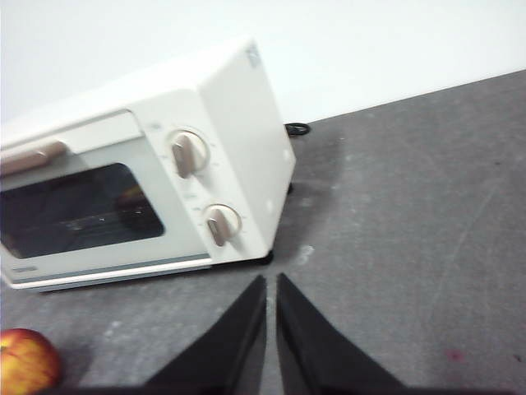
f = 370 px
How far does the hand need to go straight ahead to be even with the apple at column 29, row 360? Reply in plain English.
Measured along the approach axis, the fingertips are short of the apple at column 29, row 360 by 14.0 cm.
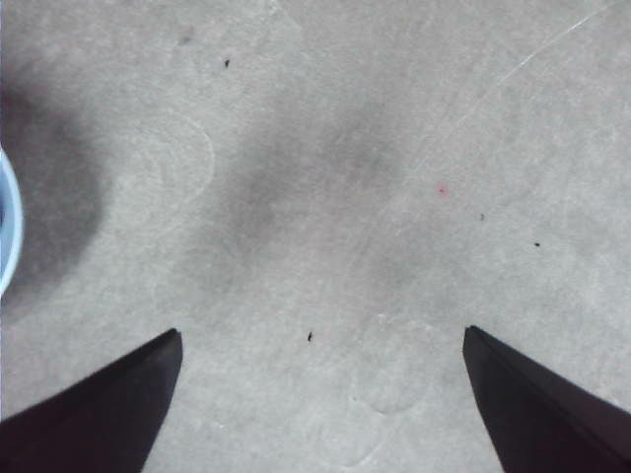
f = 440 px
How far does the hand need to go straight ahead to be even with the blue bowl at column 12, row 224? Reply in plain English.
Measured along the approach axis, the fingertips are short of the blue bowl at column 12, row 224 by 5.7 cm.
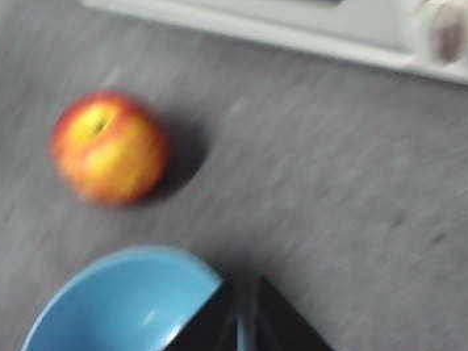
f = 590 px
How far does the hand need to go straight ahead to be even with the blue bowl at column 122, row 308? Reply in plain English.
Measured along the approach axis, the fingertips are short of the blue bowl at column 122, row 308 by 17.9 cm.
